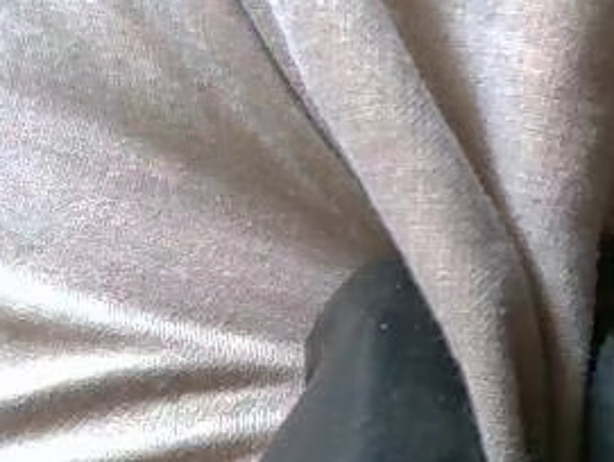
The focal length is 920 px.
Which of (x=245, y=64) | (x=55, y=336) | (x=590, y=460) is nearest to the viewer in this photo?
(x=590, y=460)

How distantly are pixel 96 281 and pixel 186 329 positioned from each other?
1.2cm

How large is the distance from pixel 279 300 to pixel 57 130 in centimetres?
3.1

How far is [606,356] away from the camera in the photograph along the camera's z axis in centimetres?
6.3

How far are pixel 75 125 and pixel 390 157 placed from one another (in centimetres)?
4.6

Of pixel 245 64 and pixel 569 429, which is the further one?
pixel 245 64

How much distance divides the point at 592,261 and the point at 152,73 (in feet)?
0.17

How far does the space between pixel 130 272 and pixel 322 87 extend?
0.04m

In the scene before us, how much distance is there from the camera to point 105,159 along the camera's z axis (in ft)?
0.34

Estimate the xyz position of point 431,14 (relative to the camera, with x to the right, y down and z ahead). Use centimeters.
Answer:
(1.0, -1.8, 7.4)

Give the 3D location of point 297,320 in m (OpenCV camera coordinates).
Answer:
(-0.001, 0.010, 0.101)

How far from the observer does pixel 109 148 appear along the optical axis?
104 mm

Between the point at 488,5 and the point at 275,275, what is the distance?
40mm

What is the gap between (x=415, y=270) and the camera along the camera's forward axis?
0.07 m

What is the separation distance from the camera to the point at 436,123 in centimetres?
7.1

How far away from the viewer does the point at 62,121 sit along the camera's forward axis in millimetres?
105

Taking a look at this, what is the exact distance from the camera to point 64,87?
0.341ft

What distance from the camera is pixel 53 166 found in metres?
0.11

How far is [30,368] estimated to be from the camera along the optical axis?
0.11 m

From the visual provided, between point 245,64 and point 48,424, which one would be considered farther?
point 48,424

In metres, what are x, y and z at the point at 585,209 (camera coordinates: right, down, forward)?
(0.020, -0.002, 0.065)

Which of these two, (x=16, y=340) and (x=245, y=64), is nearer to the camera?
(x=245, y=64)

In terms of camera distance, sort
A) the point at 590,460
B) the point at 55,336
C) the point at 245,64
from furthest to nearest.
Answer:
the point at 55,336
the point at 245,64
the point at 590,460
